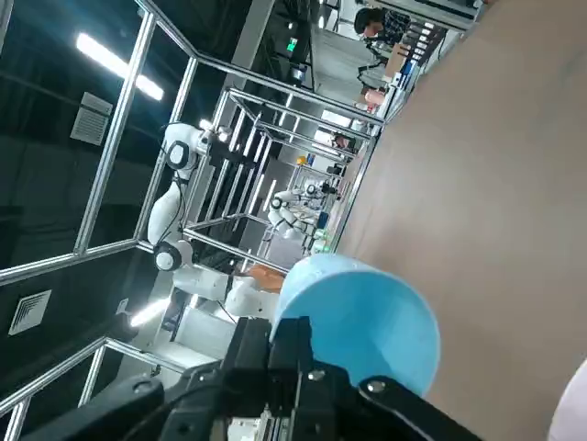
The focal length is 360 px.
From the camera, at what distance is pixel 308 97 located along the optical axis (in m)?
2.057

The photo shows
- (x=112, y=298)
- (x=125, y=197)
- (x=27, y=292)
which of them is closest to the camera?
(x=27, y=292)

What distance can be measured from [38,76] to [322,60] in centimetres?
446.5

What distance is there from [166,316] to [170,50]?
161.34 inches

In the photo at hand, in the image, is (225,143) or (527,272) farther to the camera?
(225,143)

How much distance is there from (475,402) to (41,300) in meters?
4.181

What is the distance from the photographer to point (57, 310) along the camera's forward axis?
375.0cm

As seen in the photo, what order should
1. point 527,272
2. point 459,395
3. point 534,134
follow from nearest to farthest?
point 527,272 < point 459,395 < point 534,134

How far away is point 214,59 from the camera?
6.633 ft

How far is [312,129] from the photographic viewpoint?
5.887 m

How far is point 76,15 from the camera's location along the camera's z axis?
287.7 cm

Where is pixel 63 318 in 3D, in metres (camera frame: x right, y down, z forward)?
(-2.562, 1.035, 3.872)

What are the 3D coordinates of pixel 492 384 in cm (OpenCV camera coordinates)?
(15.8, 12.9, 28.4)

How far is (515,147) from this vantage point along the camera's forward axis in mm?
391

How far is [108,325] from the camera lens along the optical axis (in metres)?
4.722

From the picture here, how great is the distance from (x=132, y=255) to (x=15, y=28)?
9.617ft

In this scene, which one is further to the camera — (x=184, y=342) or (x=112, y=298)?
(x=184, y=342)

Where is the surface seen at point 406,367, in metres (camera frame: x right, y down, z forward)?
(0.051, 0.066, 0.164)

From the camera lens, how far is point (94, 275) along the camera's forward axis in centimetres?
413.6

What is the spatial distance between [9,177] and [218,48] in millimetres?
3121

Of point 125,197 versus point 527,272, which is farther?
point 125,197

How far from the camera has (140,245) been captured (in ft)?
6.870

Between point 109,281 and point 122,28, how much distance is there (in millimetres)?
2907
